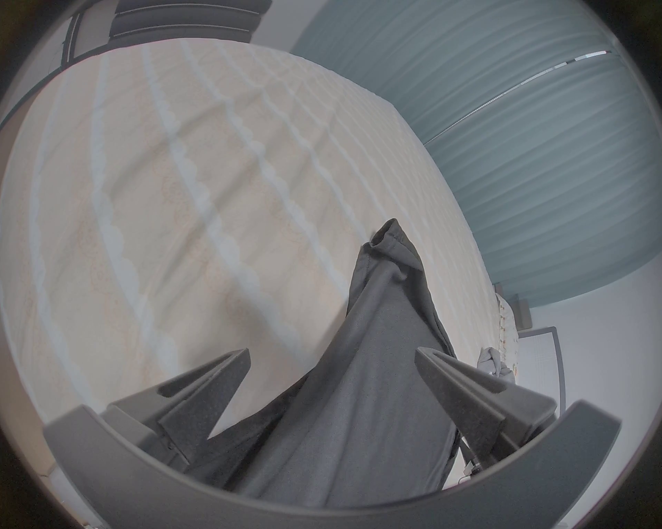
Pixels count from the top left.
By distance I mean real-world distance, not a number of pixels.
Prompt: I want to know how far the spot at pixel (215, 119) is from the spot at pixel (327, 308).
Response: around 23.9 centimetres

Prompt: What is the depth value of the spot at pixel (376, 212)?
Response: around 26.6 centimetres

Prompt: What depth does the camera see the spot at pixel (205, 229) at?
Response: around 12.0 centimetres

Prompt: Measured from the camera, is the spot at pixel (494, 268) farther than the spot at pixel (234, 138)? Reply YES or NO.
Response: YES

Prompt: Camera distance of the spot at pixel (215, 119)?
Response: around 14.3 centimetres

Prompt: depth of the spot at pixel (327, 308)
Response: around 16.6 centimetres

